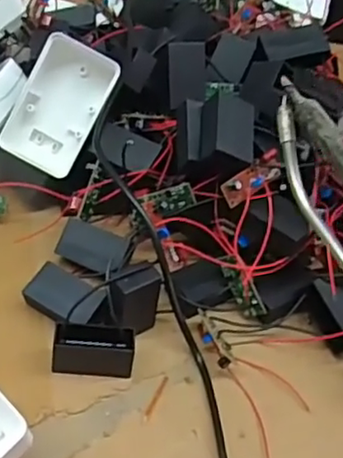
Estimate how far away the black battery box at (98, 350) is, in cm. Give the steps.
Opposite edges: (53, 347), (134, 353)
Actual span ≈ 4.9 cm
Span in pixels = √((134 - 53)² + (353 - 347)²) = 81 px
Focal length ≈ 630 px
Distance = focal length × actual span / span in pixels = 630 × 4.9 / 81 = 38.1 cm
